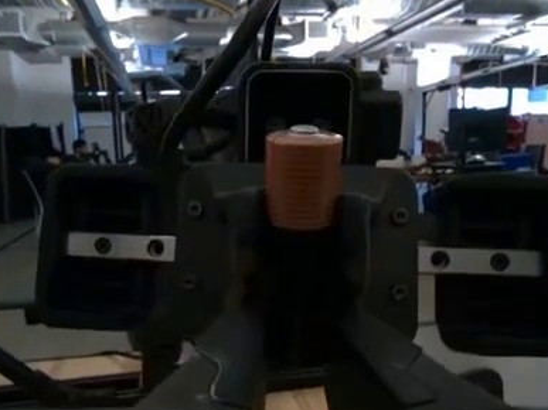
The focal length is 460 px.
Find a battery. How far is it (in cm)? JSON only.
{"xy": [302, 147], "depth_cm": 8.8}
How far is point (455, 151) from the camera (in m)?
4.337
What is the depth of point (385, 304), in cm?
14.9
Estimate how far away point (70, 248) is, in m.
0.177
